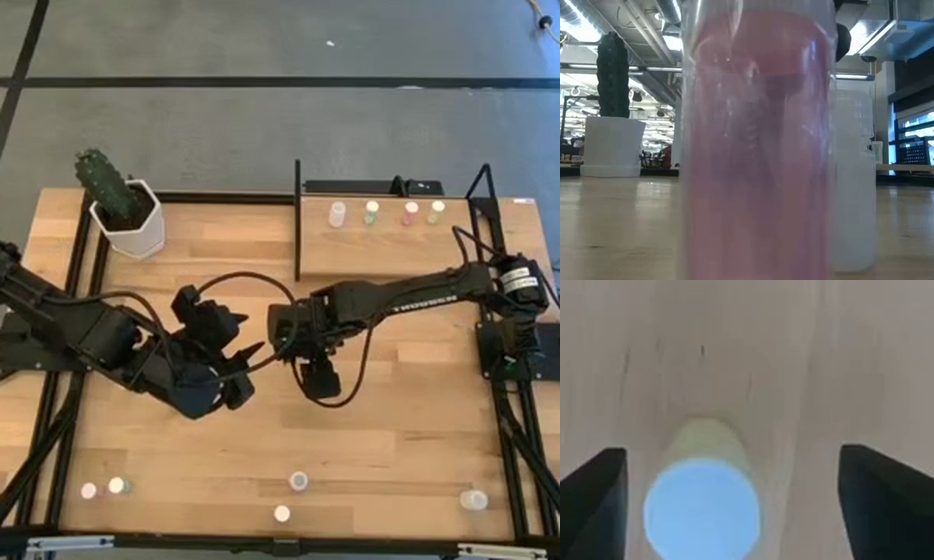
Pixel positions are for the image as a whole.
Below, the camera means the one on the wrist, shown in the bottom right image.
Estimate the true distance between the spot at pixel [843, 421] and the white-capped bottle located at [703, 515]. Use centimetres. Roughly is fine. Digits only.
8
Which one's further back, the spot at pixel [880, 436] or the white-capped bottle located at [703, 515]?
spot at pixel [880, 436]
What's the camera's distance to the spot at pixel [843, 421] in centimetres? Roughly is fine. Digits only.
19
